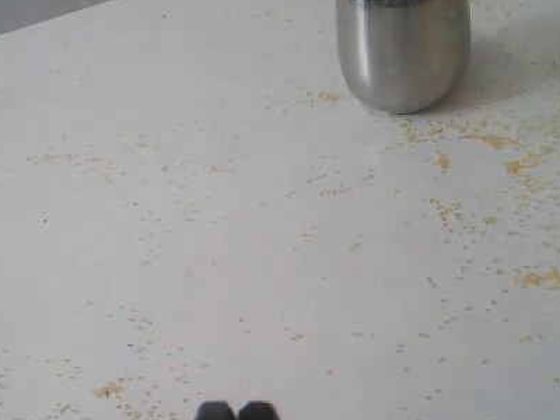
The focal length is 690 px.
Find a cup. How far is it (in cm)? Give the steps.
Pixel: (403, 13)
Opposite edges: (338, 38), (469, 38)
Span in the image = 469 - 338 = 131 px
Physical span ≈ 7.1 cm
Distance = focal length · physical span / span in the image = 690 · 7.1 / 131 = 37.4 cm
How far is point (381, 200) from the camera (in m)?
0.358
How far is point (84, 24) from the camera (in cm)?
64.6
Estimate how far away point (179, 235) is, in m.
0.379
